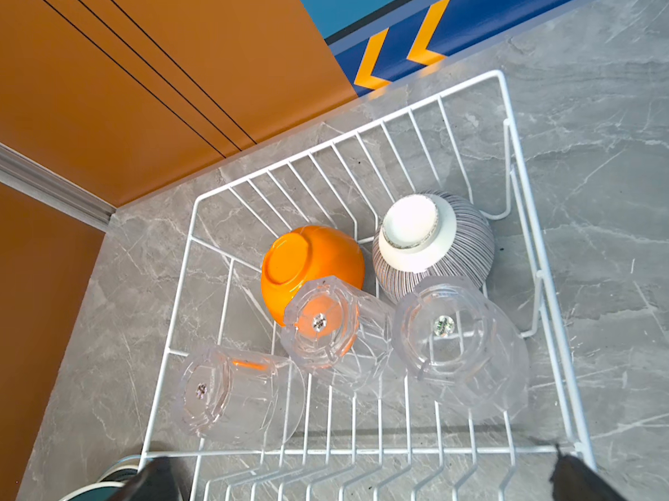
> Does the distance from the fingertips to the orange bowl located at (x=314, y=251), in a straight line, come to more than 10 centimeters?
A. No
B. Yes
B.
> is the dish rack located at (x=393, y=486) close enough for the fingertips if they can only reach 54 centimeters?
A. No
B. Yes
B.
